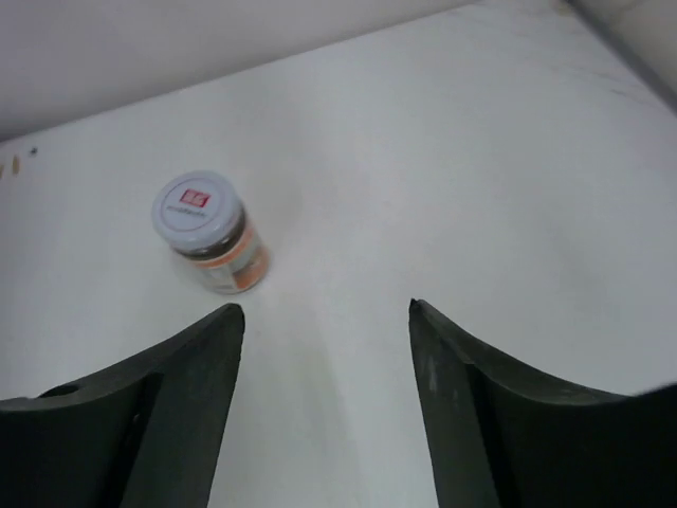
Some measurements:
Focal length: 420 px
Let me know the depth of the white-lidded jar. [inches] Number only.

11.3

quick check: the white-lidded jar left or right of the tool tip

left

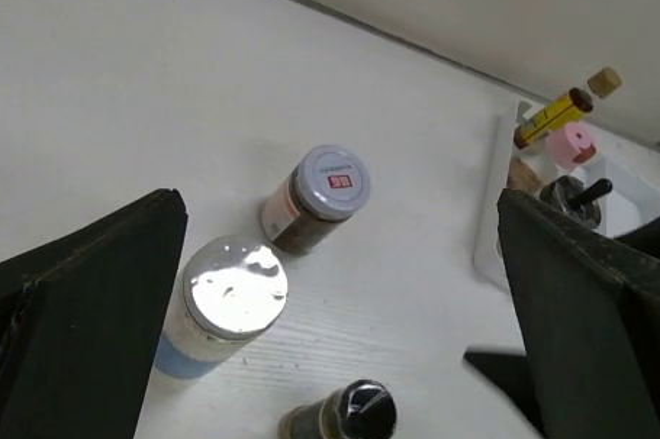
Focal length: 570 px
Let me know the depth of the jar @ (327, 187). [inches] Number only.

17.3

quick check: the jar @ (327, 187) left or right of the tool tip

left

